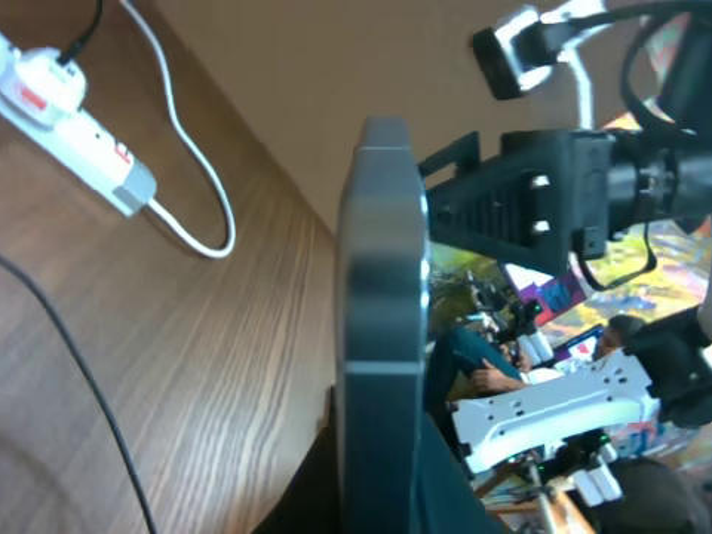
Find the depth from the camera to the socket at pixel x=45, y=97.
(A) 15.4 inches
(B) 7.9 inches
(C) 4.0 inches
(A)
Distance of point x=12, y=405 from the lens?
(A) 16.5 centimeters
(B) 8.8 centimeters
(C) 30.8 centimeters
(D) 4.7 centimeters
(C)
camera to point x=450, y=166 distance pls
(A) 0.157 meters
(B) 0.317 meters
(B)
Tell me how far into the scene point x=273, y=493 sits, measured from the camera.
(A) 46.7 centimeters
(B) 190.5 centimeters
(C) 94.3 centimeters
(A)
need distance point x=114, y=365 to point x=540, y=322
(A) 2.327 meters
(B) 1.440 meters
(A)
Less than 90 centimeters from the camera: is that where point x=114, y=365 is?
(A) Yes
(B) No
(A)
